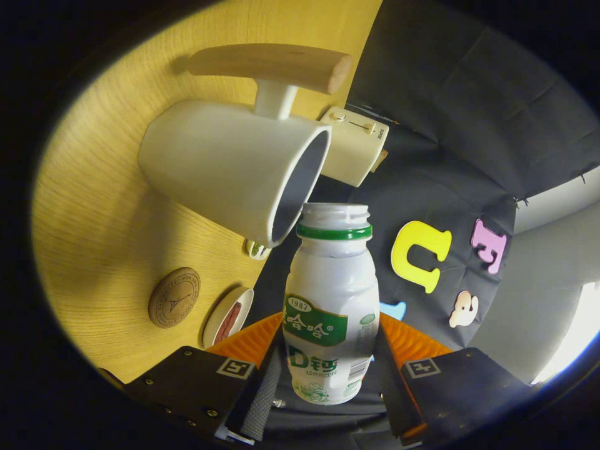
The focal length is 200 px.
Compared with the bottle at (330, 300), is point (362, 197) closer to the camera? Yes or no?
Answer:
No.
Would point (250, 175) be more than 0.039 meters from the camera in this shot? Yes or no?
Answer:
Yes.
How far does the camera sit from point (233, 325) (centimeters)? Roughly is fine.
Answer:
36 centimeters.
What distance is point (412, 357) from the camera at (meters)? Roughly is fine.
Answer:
0.07 meters.
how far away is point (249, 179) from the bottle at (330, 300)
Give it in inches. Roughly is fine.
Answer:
3 inches.
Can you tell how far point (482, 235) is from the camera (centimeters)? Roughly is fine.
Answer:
72 centimeters.
